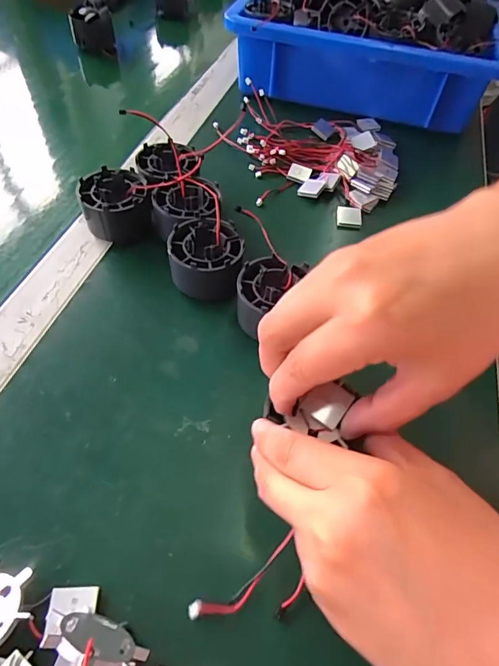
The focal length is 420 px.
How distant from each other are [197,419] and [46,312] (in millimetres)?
133

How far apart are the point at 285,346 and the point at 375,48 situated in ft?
1.223

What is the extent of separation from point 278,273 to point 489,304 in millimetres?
146

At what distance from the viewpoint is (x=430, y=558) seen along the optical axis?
0.437 ft

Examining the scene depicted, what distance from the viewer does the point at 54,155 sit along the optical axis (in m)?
0.906

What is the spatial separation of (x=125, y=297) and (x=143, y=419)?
0.328 ft

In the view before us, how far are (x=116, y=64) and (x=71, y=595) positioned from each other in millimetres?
603

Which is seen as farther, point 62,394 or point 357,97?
point 357,97

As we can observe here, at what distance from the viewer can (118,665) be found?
0.518ft

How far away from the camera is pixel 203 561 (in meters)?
0.207

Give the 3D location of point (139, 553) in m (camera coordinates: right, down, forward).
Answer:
(-0.054, 0.109, 0.208)

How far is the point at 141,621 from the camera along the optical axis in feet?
0.633

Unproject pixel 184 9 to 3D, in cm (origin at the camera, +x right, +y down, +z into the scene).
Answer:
(-9.7, -48.1, 62.6)

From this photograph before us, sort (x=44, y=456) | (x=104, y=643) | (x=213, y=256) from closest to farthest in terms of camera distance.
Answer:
1. (x=104, y=643)
2. (x=44, y=456)
3. (x=213, y=256)

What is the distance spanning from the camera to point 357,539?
13.9cm

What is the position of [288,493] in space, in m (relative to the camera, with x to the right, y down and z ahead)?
(0.016, 0.064, 0.168)

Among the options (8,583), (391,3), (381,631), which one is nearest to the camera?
(381,631)

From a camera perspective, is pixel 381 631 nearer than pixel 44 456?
Yes

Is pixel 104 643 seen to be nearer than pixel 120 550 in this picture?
Yes

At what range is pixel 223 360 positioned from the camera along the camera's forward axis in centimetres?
27.5

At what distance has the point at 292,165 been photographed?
1.314 ft

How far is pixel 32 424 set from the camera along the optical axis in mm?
241

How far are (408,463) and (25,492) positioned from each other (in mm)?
191
